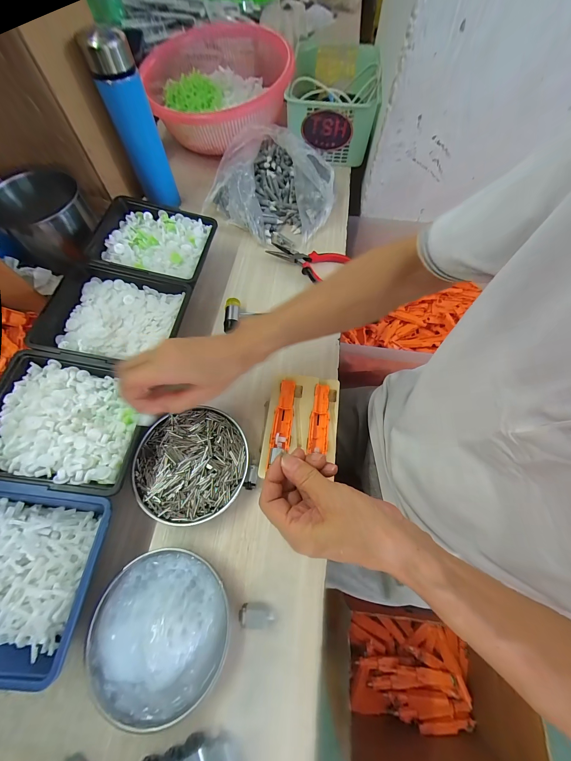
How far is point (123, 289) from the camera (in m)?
0.36
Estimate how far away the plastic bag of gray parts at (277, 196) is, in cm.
52.6
